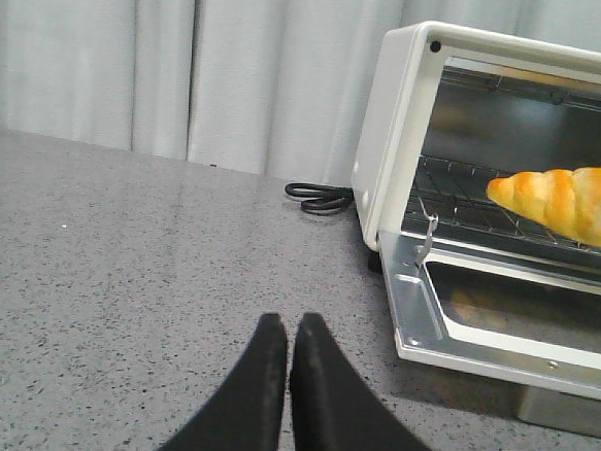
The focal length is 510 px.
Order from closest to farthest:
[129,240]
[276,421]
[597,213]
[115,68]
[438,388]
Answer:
[276,421] → [438,388] → [597,213] → [129,240] → [115,68]

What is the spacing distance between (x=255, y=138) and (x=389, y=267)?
360 mm

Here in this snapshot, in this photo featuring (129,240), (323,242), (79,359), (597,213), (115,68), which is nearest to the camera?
(79,359)

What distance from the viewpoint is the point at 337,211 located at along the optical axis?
584mm

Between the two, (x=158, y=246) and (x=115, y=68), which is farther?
(x=115, y=68)

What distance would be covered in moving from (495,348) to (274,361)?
0.228 meters

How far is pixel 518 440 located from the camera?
0.271 meters

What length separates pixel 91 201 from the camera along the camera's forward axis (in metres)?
0.473

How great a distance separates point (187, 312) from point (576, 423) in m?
0.230

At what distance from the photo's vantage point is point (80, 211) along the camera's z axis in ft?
1.467

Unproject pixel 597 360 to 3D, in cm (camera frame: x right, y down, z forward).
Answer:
(16.6, 7.6, 29.3)

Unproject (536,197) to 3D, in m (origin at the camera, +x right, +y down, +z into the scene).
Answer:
(0.171, -0.021, 0.373)

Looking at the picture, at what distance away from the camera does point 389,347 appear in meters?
0.331

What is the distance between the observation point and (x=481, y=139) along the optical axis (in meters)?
0.495

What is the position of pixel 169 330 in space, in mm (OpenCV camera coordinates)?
(-78, 62, 304)

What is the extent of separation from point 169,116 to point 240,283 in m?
0.351

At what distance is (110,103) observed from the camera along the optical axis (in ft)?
2.117

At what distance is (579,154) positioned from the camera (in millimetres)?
504

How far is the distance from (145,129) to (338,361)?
62.5 cm

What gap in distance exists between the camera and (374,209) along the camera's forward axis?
1.338 feet

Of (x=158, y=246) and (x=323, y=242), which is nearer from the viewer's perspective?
(x=158, y=246)

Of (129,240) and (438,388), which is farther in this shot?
(129,240)

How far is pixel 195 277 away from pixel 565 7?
1.816 feet
